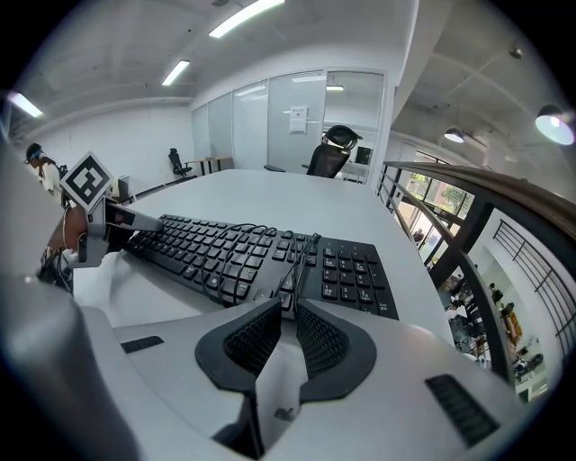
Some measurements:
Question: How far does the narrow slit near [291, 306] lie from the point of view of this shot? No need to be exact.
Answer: 11 cm

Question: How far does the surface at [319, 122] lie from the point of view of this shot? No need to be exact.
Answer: 178 cm

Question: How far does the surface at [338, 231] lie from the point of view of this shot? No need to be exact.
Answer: 26 cm

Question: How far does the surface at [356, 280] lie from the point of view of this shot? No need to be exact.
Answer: 13 cm

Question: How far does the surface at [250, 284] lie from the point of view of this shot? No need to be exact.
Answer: 13 cm

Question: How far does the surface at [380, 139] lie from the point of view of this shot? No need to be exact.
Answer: 147 cm

